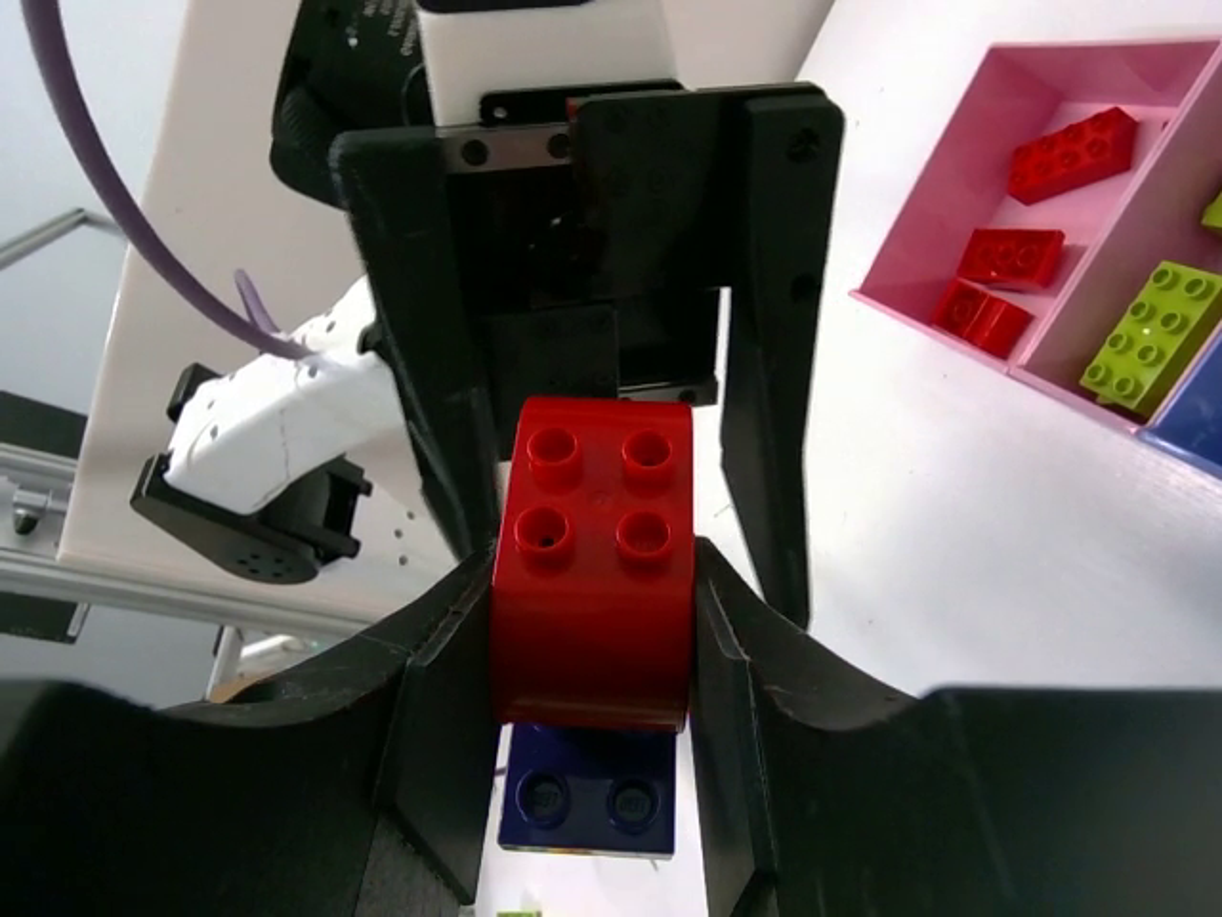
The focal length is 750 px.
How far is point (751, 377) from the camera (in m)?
0.180
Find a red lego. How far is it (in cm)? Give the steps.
Pixel: (596, 554)
Endpoints: (588, 726), (598, 401)
Apparent size = √((598 − 588)² + (726 − 401)²) = 325 px
Actual size ≈ 5.5 cm
Distance from the camera = focal length × actual size ÷ apparent size = 750 × 5.5 ÷ 325 = 12.7 cm
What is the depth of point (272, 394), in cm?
36.2
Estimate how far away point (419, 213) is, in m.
0.160
